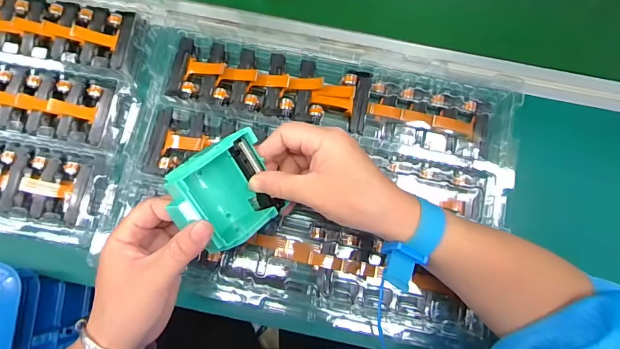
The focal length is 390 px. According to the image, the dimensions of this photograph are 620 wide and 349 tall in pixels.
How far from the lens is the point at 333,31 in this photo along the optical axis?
0.469m

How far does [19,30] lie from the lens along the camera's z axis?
0.399 meters

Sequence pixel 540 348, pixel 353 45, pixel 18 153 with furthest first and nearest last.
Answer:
pixel 353 45, pixel 18 153, pixel 540 348

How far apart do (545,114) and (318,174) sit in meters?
0.552

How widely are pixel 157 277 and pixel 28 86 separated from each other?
28.3cm

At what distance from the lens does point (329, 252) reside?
394mm

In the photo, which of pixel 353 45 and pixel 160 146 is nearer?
pixel 160 146

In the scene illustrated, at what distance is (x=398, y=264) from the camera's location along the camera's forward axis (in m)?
0.302

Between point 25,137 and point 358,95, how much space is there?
34.4cm

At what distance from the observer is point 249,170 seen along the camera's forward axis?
31.0cm

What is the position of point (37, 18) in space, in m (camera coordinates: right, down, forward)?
(-0.298, -0.170, 0.408)

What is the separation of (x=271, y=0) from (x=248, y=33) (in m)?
0.105

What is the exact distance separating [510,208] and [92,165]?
0.747 meters

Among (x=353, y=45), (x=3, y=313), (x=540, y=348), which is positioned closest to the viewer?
(x=540, y=348)

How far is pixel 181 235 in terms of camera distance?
0.890 ft

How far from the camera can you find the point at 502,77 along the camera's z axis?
0.412 m

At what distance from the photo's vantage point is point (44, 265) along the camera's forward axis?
437 mm

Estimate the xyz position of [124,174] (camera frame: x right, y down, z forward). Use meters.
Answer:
(-0.189, 0.000, 0.387)

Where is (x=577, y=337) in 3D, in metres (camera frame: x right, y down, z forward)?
(0.182, 0.110, 0.275)

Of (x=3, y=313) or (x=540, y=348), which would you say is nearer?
(x=540, y=348)

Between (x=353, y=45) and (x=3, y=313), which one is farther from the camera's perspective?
(x=353, y=45)

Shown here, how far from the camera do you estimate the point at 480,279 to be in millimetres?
308

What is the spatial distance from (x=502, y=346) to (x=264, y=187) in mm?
228
